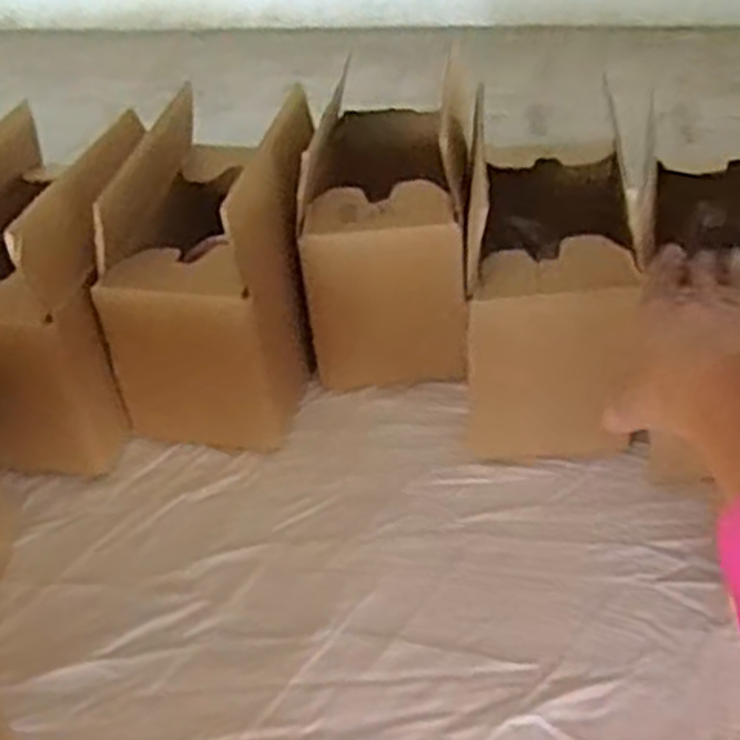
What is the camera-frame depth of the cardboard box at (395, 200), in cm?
61.8
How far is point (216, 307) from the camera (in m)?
0.538
